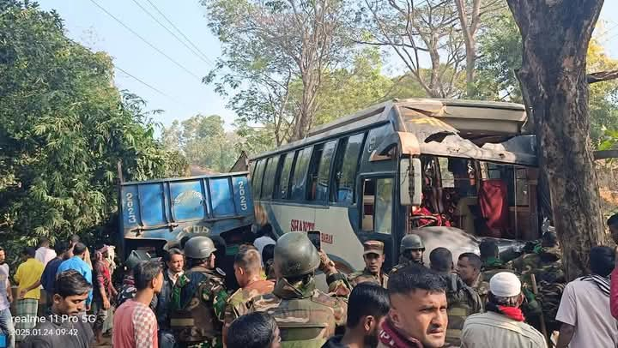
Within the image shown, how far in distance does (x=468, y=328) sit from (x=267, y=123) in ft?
85.8

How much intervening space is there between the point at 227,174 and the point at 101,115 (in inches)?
122

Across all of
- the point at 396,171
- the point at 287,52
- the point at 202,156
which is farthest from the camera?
the point at 202,156

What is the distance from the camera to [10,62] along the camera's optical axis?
12.3m

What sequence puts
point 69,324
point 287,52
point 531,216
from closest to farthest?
point 69,324 < point 531,216 < point 287,52

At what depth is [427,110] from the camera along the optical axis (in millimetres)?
7176

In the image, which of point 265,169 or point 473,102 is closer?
point 473,102

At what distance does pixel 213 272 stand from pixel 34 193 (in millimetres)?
8143

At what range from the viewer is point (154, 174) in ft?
44.1

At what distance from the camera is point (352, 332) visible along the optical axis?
2.55 meters

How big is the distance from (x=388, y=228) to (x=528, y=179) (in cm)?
225

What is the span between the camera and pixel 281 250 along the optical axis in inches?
118

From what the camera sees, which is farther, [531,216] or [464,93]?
[464,93]

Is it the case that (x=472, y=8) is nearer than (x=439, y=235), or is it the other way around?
(x=439, y=235)

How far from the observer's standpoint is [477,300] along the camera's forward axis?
394 centimetres

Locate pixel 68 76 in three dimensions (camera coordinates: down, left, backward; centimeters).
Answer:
(-224, 554, -1312)

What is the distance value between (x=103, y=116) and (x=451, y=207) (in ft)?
26.4

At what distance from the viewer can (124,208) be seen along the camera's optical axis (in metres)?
11.0

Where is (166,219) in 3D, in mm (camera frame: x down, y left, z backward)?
(907, 2805, -11250)

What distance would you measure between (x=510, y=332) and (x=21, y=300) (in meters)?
6.63

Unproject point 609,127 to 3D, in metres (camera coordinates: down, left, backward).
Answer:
(-1.34, -8.61, -16.31)

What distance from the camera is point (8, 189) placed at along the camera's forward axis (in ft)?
39.2

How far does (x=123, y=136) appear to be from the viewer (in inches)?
490
